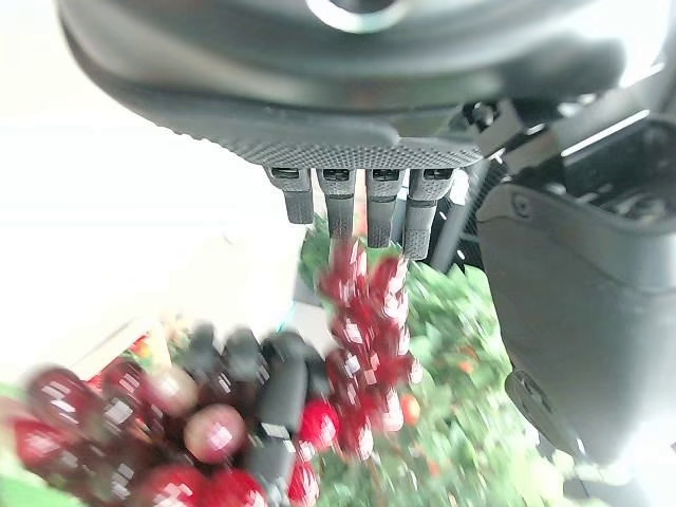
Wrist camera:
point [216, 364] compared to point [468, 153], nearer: point [468, 153]
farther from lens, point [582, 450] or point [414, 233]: point [414, 233]
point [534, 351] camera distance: 7.7 cm
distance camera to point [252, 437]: 12.8 cm
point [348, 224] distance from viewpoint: 17.2 cm
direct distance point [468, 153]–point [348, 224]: 10.4 cm
